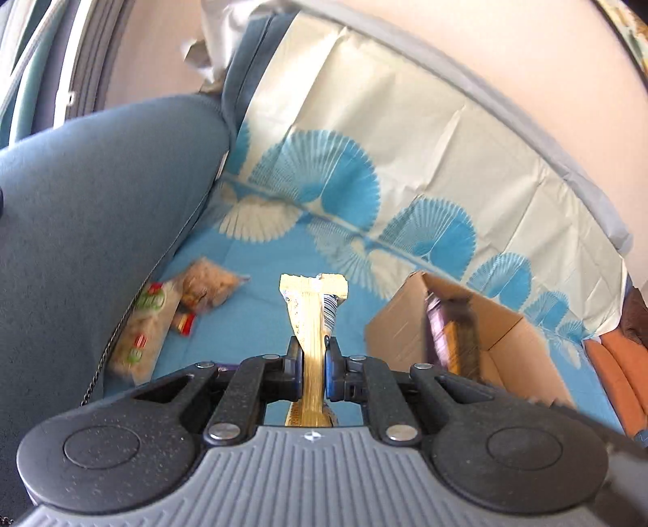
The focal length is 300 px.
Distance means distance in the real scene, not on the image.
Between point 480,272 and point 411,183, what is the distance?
12.92 inches

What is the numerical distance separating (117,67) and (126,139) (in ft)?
2.171

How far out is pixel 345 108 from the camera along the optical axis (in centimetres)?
52.4

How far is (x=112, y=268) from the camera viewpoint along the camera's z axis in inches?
7.68

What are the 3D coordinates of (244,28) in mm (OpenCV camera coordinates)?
(-139, -472, 433)

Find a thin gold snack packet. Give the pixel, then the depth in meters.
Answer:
[313, 308], 0.150 meters

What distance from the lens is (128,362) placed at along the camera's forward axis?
22.4 centimetres

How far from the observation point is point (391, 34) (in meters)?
0.471

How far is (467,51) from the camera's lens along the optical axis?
0.576m

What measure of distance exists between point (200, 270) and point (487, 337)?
495 millimetres

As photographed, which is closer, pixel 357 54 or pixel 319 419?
pixel 319 419

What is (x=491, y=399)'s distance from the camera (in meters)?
0.069

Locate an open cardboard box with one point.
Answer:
(409, 324)

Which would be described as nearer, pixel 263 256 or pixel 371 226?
pixel 263 256

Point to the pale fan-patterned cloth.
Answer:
[405, 142]

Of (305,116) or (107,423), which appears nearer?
(107,423)

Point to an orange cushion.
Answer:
(612, 373)

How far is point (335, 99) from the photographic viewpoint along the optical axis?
513 millimetres

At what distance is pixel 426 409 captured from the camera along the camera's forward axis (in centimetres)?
7.8

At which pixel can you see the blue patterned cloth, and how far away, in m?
(259, 320), 0.378 m

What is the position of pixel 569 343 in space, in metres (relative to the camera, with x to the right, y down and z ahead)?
(1.018, 0.291, 0.864)

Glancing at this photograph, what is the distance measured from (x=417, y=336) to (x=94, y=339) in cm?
32.4
